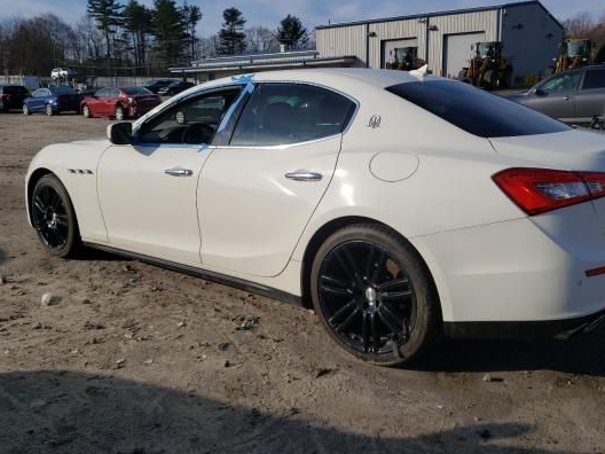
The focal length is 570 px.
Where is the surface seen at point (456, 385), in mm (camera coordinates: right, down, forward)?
(790, 812, 2931)

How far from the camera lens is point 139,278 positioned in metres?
4.66

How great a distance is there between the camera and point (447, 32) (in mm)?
35157

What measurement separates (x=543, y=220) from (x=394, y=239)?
709mm

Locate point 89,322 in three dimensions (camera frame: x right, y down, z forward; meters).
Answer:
(-1.38, 0.62, 3.81)

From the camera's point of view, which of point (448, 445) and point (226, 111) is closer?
point (448, 445)

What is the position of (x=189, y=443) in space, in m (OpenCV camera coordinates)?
(-0.48, 0.93, 2.51)

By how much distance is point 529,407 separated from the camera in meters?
2.72

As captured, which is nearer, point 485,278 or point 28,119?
point 485,278

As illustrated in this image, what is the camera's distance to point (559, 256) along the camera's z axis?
8.12 feet

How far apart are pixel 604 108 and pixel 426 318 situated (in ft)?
36.7

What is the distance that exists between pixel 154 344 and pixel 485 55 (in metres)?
23.5

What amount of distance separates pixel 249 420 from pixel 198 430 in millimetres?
230

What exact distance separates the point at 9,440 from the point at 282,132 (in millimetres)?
2101

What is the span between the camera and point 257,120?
12.0 ft

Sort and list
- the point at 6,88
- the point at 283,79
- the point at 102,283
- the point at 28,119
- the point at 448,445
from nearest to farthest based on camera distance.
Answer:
the point at 448,445, the point at 283,79, the point at 102,283, the point at 28,119, the point at 6,88

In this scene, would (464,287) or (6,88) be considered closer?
(464,287)

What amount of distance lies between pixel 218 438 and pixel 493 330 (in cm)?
135

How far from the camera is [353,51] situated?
1578 inches

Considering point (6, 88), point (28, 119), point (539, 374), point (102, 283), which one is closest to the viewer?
point (539, 374)

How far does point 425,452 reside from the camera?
2399 mm

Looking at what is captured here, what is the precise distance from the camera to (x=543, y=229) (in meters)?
2.47

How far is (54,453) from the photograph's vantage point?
96.8 inches
